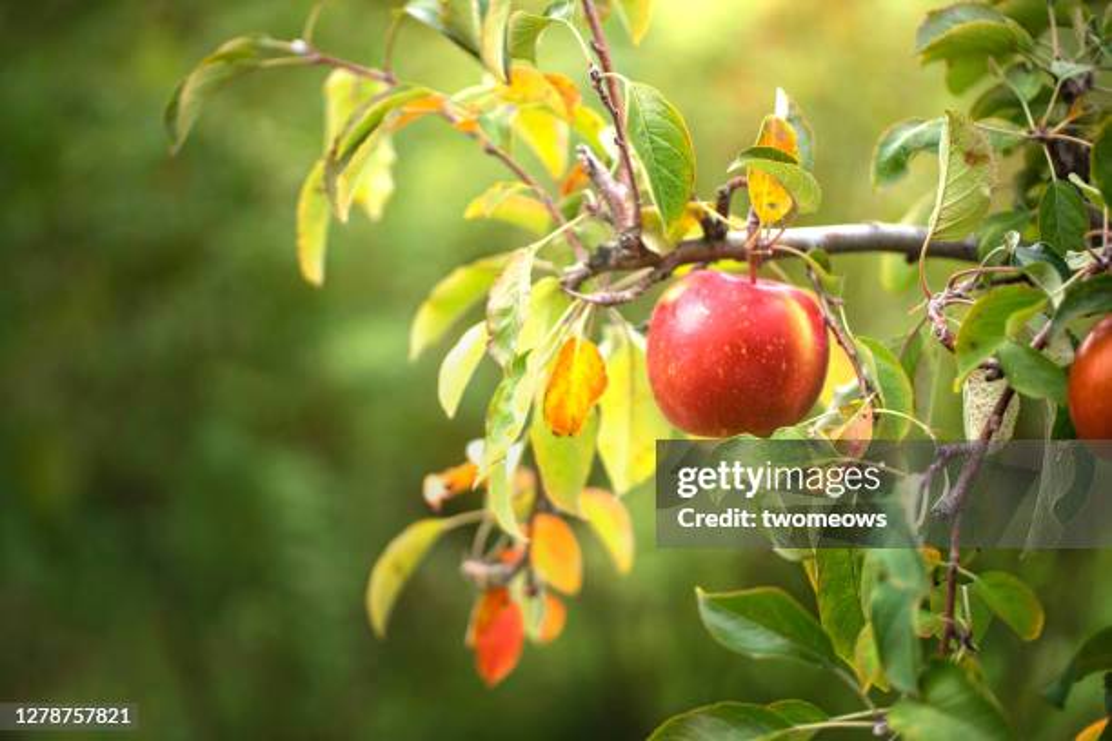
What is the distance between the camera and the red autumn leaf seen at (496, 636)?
About 871 mm
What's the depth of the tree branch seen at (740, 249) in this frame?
About 698 mm
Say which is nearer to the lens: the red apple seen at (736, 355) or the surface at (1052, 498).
The surface at (1052, 498)
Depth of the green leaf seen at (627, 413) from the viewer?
About 795 mm
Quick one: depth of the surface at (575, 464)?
About 751 mm
